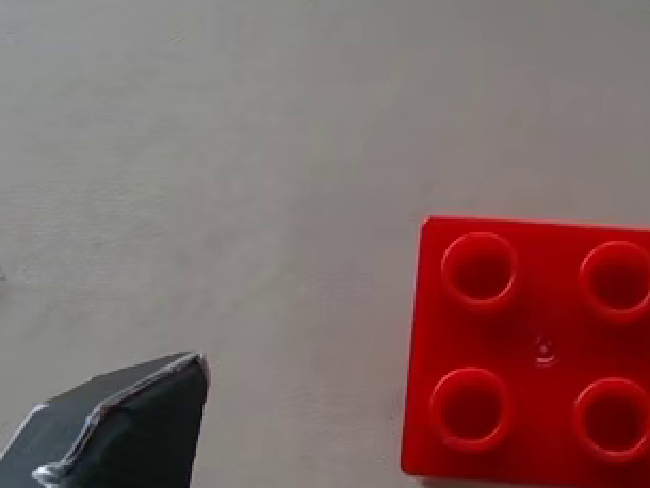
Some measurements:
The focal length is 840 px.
Camera-to-red cube at (x=544, y=352) range? Use mm. Reply in plain English. Answer "can't see it" if you can't see it. That's 98 millimetres.
How much distance separates the camera from the spot at pixel (x=329, y=226)? Use mm. Reply in plain English. It's 135 millimetres away.
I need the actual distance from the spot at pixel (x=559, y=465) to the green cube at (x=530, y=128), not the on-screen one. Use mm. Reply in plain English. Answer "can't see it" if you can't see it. can't see it
If I'm looking through this camera, how far away is the spot at pixel (x=139, y=248)? Use mm. Reply in plain English. The depth is 139 millimetres.
